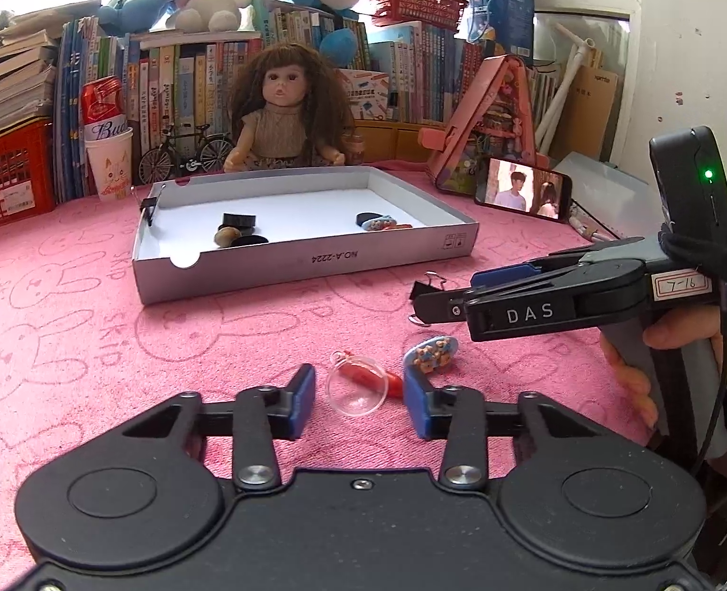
Measured from the camera, the oval blue charm at 432,351 is 7.8 inches away.
The scene depth at the point at 379,313 is 9.6 inches.
The estimated depth of the point at 374,419 from the camera is 6.6 inches.
The vector from the pink towel at 104,329 to the oval blue charm at 432,351 has a length of 8.4 inches.
In this image, the depth of the pink towel at 104,329 is roughly 7.5 inches.
